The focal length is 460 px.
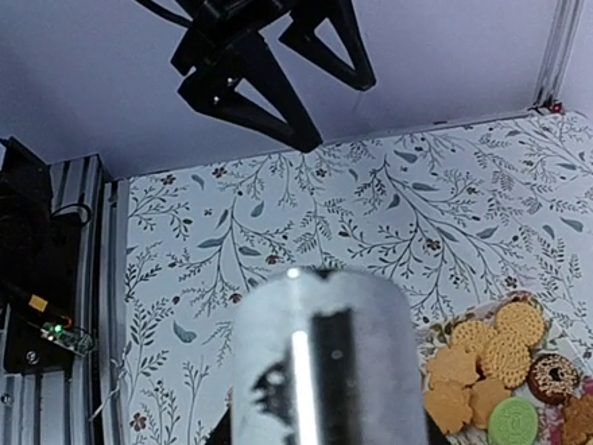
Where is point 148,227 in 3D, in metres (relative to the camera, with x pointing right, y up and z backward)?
(-0.162, -0.007, -0.488)

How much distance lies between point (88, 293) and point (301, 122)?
30.1cm

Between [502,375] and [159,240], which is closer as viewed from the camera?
[502,375]

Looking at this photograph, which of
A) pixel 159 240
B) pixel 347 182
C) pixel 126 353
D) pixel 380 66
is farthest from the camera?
pixel 380 66

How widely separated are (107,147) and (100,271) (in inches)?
8.36

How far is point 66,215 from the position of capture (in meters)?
0.488

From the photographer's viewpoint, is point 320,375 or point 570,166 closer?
point 320,375

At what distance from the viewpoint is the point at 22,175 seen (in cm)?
33.2

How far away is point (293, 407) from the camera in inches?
2.71

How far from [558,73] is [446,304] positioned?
1.687 feet

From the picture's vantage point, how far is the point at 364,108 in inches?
25.53

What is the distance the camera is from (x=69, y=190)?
20.99 inches

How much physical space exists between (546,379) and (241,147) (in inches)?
19.09

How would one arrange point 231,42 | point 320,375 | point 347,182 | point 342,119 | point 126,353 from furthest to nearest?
point 342,119 > point 347,182 > point 126,353 > point 231,42 > point 320,375

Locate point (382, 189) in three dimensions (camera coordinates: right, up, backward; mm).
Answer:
(99, 38, -523)

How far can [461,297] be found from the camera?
1.354 ft

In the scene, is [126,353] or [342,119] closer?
[126,353]

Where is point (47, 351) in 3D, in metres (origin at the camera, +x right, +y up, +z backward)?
(-0.225, -0.120, -0.365)

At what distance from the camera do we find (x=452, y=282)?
425 mm

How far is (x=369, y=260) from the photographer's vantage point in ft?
1.473

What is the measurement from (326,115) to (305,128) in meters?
0.398

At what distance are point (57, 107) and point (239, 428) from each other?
1.869 ft

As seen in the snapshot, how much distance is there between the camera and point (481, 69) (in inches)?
25.53
